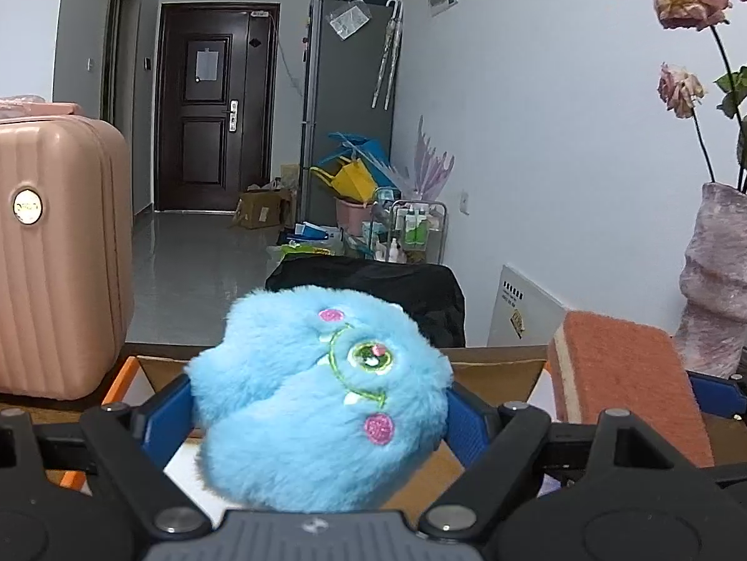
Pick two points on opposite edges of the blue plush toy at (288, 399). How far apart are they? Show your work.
Actual span ~ 7.4 cm
Edge pixels: (195, 399), (447, 399)
Span in the image = 447 - 195 = 252 px
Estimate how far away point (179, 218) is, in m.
4.33
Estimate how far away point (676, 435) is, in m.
0.15
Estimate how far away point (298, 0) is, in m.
3.92
